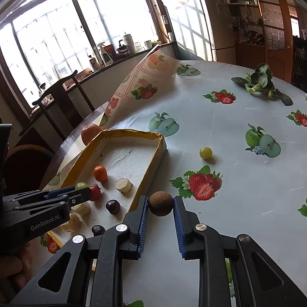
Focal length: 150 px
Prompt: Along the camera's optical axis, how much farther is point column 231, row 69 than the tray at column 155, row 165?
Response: approximately 122 mm

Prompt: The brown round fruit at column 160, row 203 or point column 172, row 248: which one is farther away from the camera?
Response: point column 172, row 248

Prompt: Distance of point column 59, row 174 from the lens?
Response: approximately 349 mm

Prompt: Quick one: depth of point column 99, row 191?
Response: approximately 283 mm

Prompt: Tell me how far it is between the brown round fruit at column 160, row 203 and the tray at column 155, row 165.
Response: approximately 175 mm

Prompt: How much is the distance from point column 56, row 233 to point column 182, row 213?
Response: approximately 328 mm

